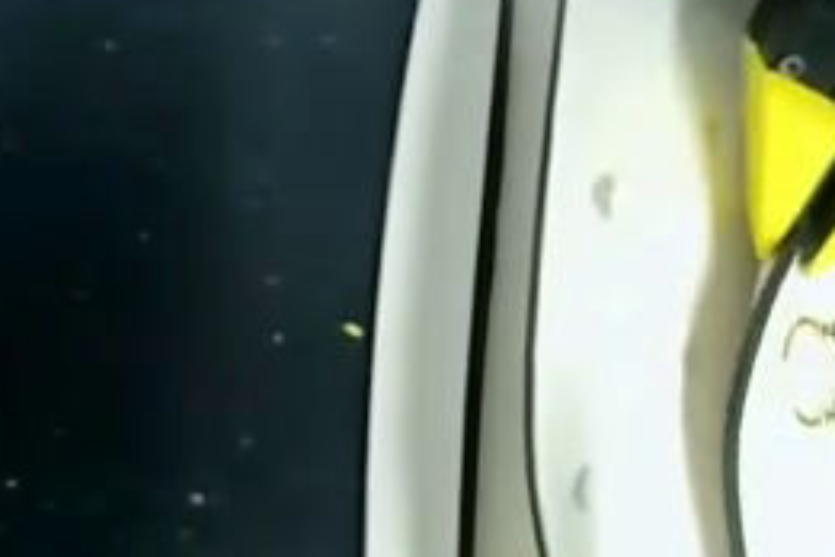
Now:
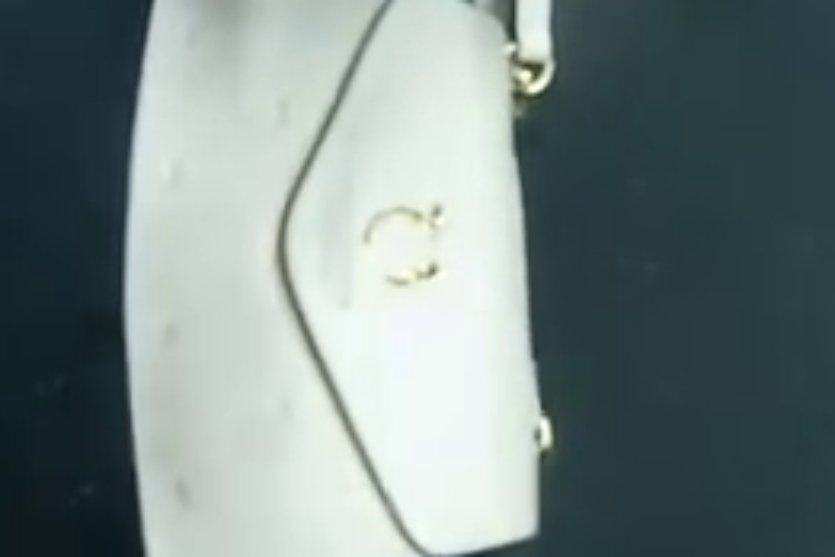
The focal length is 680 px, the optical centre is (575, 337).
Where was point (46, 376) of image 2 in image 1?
[179, 504]
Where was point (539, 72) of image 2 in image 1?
out of view
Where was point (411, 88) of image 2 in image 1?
hidden
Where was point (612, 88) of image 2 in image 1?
out of view
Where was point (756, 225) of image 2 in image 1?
out of view
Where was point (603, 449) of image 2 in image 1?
out of view
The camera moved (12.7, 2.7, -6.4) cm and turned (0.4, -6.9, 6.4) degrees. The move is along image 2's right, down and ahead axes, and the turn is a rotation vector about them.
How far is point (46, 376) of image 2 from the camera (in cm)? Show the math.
Match in image 1: (179, 504)
Lens distortion: too large to triangulate
Estimated depth ≈ 18.5 cm
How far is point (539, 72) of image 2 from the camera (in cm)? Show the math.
Match in image 1: out of view, so can't triangulate
Estimated depth ≈ 27.0 cm
